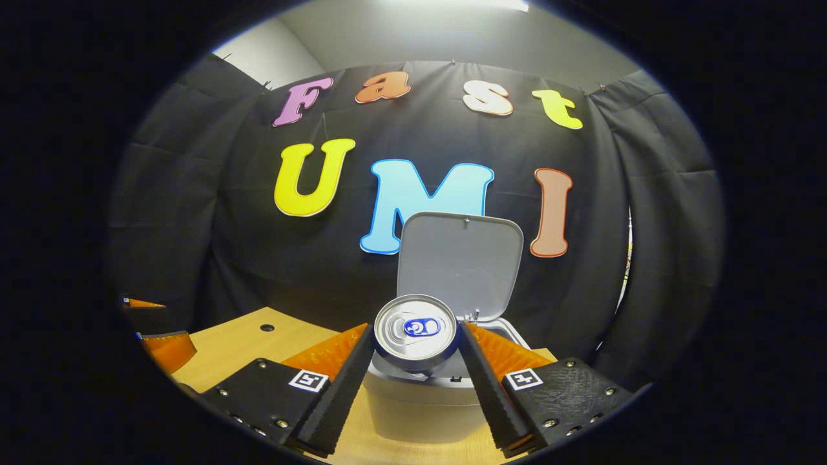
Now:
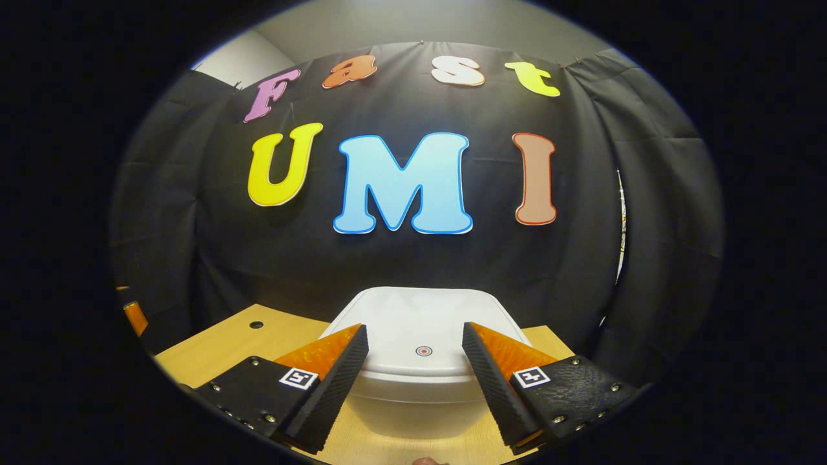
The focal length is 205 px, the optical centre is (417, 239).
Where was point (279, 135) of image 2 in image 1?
[310, 146]
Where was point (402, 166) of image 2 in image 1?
[430, 194]
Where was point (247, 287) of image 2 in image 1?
[260, 289]
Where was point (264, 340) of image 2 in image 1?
[274, 343]
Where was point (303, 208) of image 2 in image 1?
[330, 222]
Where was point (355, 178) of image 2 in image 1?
[385, 201]
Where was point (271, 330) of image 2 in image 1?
[282, 335]
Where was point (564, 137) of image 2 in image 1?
[582, 172]
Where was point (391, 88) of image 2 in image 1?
[423, 111]
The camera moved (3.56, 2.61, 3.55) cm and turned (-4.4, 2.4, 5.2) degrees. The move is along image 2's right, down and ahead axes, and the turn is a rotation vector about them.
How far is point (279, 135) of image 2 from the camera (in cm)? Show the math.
In image 1: (310, 146)
Lens distortion: too large to triangulate
Depth by eye ~ 48.0 cm
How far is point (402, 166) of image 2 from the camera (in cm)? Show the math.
In image 1: (430, 194)
Lens distortion: too large to triangulate
Depth by eye ~ 46.1 cm
